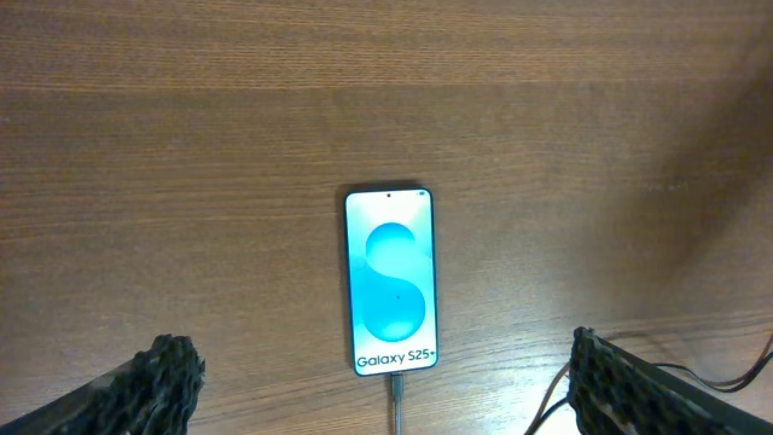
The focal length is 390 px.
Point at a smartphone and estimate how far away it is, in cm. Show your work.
Location: (390, 221)
Edge pixels: (387, 190), (398, 371)
Size in pixels = √((398 - 387)² + (371 - 190)²) = 181 px
Real size ≈ 15.6 cm
Distance = focal length × real size / size in pixels = 390 × 15.6 / 181 = 33.6 cm
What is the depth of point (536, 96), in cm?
35.7
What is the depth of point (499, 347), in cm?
36.6
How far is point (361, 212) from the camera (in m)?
0.322
